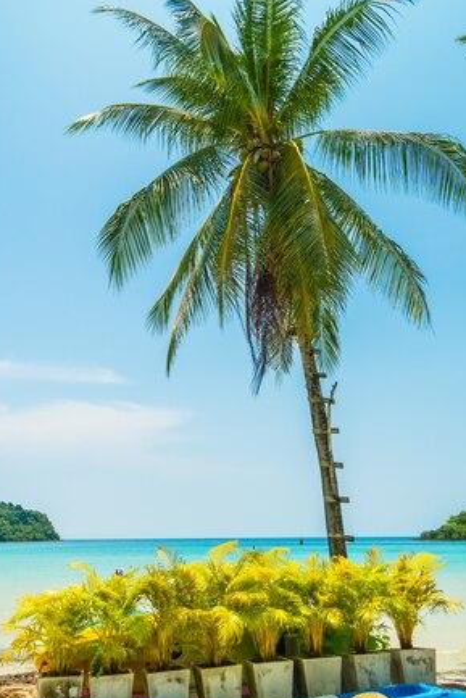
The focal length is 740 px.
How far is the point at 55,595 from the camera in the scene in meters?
6.77

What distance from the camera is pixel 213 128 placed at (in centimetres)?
1153

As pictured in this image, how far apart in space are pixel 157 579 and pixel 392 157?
23.7 feet

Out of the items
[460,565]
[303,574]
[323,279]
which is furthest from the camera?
[460,565]

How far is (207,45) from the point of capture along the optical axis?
32.4 ft

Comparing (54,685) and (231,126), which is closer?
(54,685)

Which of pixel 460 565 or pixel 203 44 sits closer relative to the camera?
pixel 203 44

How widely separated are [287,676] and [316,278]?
486 centimetres

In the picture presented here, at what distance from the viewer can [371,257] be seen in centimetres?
1168

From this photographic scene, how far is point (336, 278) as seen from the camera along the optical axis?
1032 cm

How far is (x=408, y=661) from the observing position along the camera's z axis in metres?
7.80

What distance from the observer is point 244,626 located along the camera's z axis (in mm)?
6982

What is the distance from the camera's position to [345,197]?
455 inches

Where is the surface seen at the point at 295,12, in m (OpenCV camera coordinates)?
(0.95, -5.10, 11.17)

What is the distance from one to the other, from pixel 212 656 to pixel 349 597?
1539 mm

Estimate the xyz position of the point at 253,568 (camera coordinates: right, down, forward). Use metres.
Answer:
(0.21, 2.22, 7.49)

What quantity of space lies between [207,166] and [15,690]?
8.15m

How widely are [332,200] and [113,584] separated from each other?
711 centimetres

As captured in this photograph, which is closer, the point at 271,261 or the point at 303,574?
the point at 303,574

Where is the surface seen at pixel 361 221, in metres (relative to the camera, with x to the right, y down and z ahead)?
(2.02, -2.00, 11.61)

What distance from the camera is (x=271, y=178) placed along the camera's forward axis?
11067mm

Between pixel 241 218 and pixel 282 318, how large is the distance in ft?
5.57

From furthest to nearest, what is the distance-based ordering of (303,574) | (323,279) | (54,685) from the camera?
(323,279) > (303,574) > (54,685)
